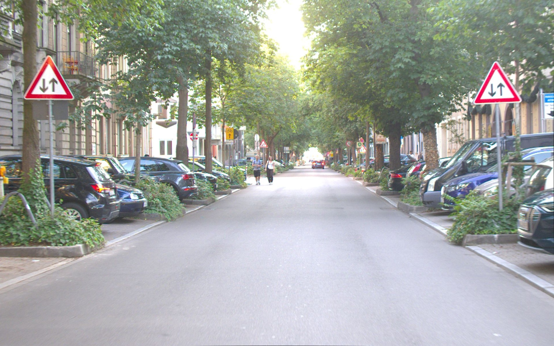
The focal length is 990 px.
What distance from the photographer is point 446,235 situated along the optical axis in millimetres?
20936

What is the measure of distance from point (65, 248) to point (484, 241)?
283 inches

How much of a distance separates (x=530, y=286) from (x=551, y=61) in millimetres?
7390

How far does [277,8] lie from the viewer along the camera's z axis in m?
38.6

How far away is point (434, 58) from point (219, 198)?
33.7 feet

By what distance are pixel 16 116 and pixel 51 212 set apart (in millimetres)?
17289

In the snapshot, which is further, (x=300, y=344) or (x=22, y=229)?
(x=22, y=229)

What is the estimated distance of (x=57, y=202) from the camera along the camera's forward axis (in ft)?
58.9

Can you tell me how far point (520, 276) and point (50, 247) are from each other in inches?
298

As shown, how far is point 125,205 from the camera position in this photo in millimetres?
20693

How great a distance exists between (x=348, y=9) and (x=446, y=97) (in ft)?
16.4

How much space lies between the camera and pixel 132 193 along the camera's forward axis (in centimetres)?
2367

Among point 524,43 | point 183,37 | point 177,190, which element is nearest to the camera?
point 524,43

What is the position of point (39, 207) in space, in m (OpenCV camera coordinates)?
(-4.09, 0.66, 17.13)

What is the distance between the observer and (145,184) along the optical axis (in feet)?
86.2

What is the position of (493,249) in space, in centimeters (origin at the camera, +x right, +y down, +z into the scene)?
(377, 137, 1711)

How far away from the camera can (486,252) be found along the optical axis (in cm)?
1680

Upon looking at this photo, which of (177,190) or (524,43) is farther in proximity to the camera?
(177,190)

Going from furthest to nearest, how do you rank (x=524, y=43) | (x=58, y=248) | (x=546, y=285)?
(x=524, y=43) > (x=58, y=248) > (x=546, y=285)

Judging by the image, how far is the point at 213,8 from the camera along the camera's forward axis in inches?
1002

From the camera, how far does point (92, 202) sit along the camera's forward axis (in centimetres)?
2034

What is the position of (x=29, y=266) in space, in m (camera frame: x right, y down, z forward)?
(-3.72, 1.47, 15.01)
